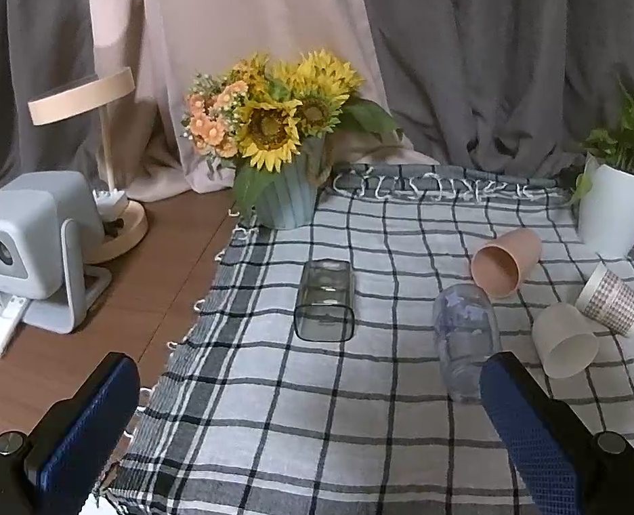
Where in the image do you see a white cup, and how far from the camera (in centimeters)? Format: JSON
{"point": [563, 349], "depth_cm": 37.6}
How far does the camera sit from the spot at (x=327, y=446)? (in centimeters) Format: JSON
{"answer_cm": 36.0}
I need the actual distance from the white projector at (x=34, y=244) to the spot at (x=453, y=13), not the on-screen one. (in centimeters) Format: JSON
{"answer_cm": 67.3}
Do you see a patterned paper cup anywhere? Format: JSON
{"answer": true}
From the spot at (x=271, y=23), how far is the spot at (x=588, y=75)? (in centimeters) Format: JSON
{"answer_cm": 56.8}
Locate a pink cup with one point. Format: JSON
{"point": [506, 261]}
